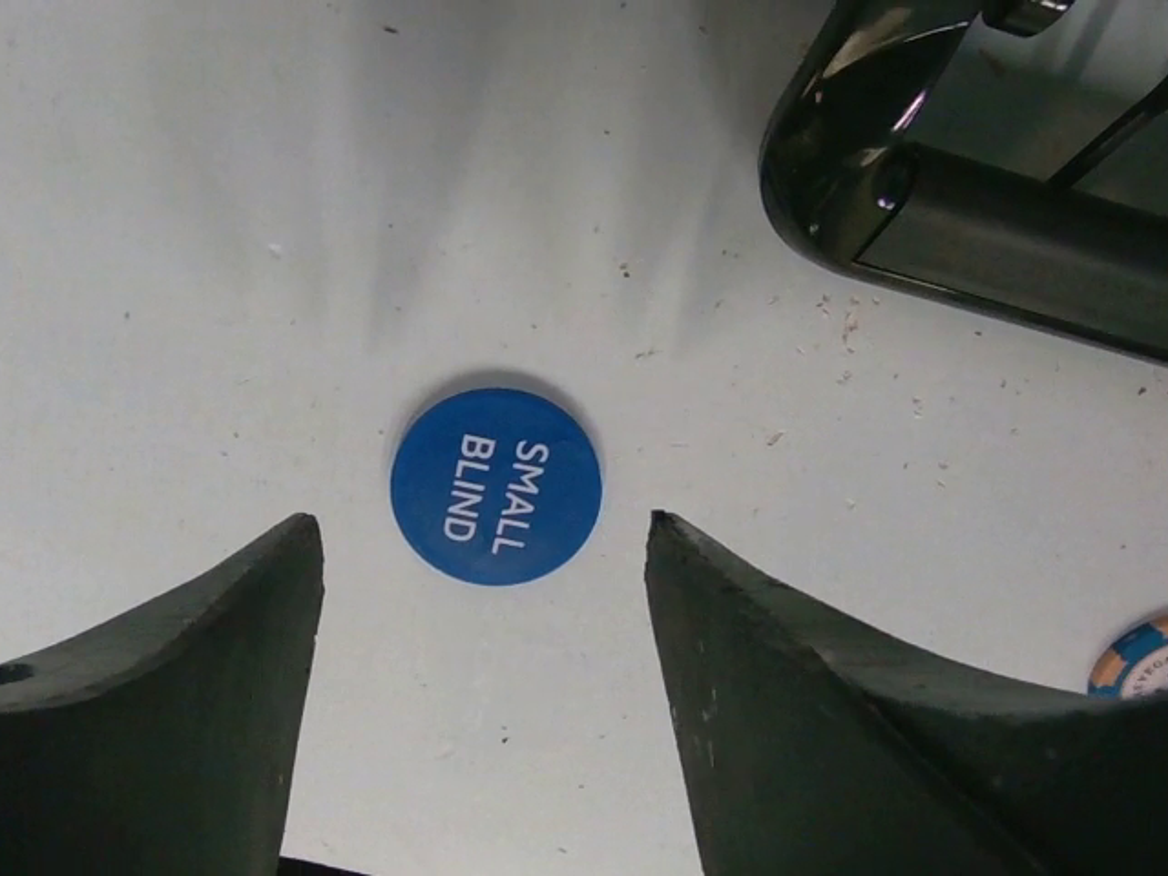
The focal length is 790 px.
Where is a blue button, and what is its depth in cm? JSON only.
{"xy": [499, 479], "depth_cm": 18.2}
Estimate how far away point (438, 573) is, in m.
0.19
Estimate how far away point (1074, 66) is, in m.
0.15
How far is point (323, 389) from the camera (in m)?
0.18
